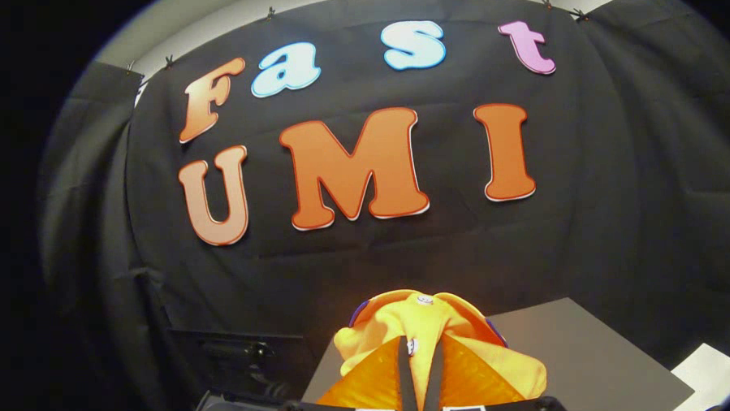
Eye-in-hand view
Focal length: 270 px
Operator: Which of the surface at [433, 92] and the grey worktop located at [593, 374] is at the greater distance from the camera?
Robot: The surface at [433, 92].
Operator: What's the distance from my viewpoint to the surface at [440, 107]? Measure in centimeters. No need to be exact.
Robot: About 66 centimeters.
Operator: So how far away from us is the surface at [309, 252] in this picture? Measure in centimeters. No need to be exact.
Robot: About 72 centimeters.
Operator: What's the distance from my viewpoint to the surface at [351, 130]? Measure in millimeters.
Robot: About 695 millimeters.
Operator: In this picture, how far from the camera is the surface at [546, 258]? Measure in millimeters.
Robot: About 627 millimeters.
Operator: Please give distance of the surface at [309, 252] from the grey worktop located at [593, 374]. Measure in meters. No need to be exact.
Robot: About 0.70 meters.
